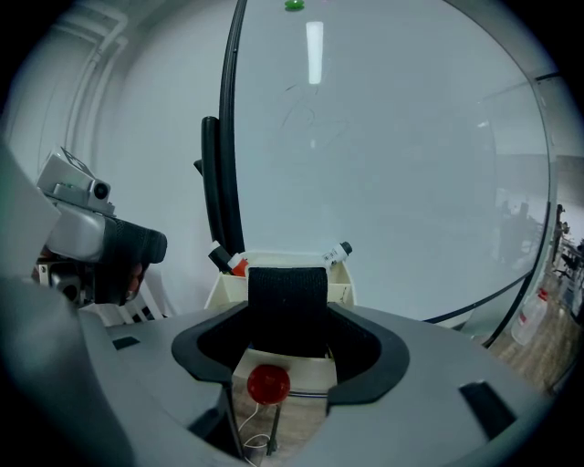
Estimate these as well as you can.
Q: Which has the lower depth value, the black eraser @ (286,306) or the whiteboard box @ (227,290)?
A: The black eraser is closer to the camera.
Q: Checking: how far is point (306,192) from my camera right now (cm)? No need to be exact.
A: About 14 cm from the camera.
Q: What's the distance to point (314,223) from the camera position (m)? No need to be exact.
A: Roughly 0.14 m.
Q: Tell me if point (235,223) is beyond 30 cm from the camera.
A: no
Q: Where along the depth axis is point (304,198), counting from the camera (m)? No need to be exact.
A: Somewhere near 0.14 m.
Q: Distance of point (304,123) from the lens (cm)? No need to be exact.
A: Its depth is about 12 cm.
